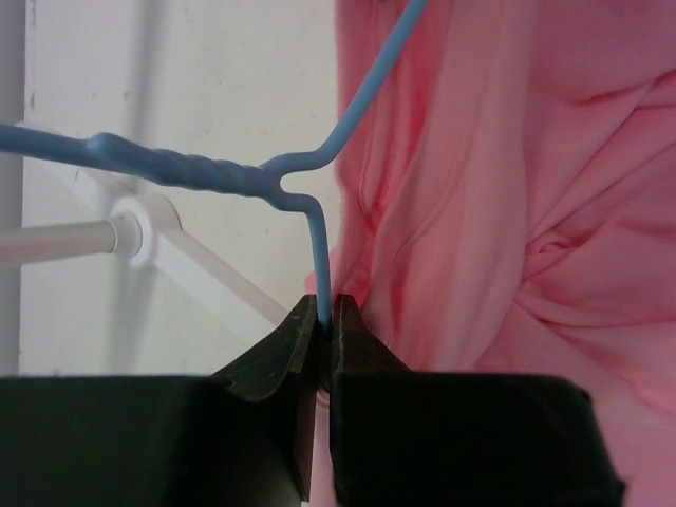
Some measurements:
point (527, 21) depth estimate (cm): 15
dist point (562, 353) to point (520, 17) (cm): 13
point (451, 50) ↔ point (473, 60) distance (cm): 1
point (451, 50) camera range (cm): 16
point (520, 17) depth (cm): 15
